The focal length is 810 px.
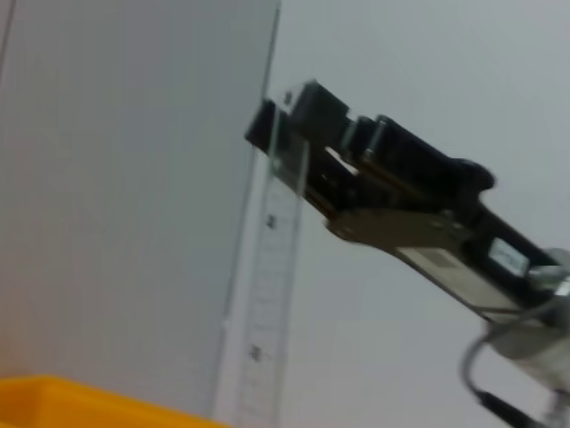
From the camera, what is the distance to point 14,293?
57.4 cm

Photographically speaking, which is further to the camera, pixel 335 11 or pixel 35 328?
pixel 335 11

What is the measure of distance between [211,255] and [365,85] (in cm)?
24.1

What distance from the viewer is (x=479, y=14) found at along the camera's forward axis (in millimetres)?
826

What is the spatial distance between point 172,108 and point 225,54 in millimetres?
106

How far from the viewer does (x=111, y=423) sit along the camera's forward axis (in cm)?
57.3

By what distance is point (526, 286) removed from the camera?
0.354 meters

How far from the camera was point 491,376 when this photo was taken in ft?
2.614

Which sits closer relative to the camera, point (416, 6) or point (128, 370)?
point (128, 370)

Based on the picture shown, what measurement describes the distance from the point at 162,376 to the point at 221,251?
5.66 inches

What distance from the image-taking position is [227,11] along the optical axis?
0.785 m

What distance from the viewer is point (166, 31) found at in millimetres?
696

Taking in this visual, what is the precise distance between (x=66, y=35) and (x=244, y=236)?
36.0 centimetres

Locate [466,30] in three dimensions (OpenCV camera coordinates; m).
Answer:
(0.184, -0.187, 0.829)

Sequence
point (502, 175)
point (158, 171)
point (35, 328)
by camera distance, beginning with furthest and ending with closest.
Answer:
point (502, 175), point (158, 171), point (35, 328)

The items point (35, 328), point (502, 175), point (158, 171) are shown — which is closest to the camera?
point (35, 328)

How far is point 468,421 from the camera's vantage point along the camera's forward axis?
0.800 metres

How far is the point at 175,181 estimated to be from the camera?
0.746 meters

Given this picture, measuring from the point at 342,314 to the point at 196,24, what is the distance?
0.330 metres

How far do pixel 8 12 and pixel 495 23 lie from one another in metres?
0.493

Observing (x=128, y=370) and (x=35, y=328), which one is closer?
(x=35, y=328)

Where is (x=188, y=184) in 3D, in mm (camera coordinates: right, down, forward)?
(-91, -28, 767)

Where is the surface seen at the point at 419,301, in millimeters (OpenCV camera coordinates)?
(134, 87, 825)
